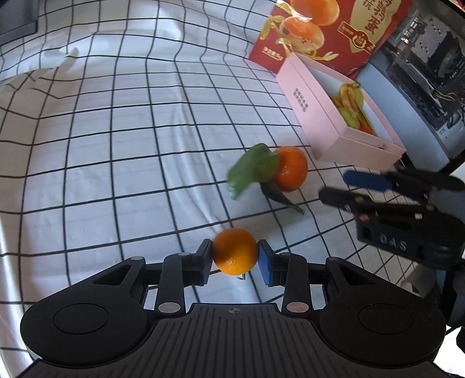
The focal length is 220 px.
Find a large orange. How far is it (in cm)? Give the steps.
Location: (291, 175)
Opposite edges: (290, 191), (292, 146)
Span in the image = sqrt((292 - 290)**2 + (191 - 146)**2) = 45 px
True span ~ 4.4 cm
Distance from the camera = focal length * true span / span in the image = 220 * 4.4 / 45 = 21.5 cm
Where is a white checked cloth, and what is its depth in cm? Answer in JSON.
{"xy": [130, 106], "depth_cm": 21.6}
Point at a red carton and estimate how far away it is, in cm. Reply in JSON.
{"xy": [336, 33], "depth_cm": 29.0}
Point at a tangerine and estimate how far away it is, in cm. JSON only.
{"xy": [305, 37], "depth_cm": 30.4}
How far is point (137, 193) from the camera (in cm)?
17.2
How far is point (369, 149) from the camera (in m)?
0.271
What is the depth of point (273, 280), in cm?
10.0
